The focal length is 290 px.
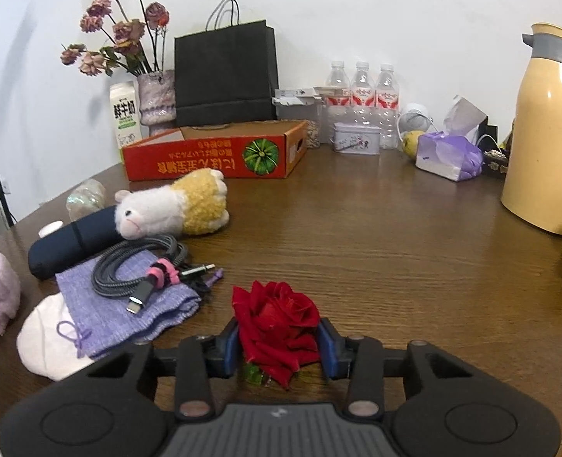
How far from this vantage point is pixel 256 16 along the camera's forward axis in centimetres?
63.5

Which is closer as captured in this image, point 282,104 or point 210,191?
point 210,191

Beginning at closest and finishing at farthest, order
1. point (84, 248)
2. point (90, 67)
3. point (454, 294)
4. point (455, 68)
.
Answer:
point (454, 294) < point (84, 248) < point (90, 67) < point (455, 68)

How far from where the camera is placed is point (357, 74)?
2.149ft

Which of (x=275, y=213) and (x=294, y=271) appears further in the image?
(x=275, y=213)

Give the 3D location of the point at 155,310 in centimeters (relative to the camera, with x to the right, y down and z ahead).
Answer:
(-8.3, 5.2, 17.2)

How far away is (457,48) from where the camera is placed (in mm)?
555

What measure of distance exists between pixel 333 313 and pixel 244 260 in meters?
0.099

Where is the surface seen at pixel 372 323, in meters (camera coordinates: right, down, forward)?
(0.061, 0.062, 0.178)

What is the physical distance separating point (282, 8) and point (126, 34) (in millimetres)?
404

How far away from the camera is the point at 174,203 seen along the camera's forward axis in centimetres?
26.4

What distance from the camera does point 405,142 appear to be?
570 millimetres

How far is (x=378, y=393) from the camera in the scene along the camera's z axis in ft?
0.195

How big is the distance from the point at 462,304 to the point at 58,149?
4.544 feet

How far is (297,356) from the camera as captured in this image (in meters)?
0.120

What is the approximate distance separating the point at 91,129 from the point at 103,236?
87.8 cm

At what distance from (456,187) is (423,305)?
1.119 ft

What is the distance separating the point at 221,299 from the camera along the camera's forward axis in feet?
0.676

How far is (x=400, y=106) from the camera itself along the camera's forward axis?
0.671 m

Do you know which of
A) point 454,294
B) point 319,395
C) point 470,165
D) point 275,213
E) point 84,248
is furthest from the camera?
point 470,165

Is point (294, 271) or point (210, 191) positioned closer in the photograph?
point (294, 271)

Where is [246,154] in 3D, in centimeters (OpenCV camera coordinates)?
(-5.4, -11.9, 45.0)

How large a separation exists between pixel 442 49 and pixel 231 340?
2.749 feet
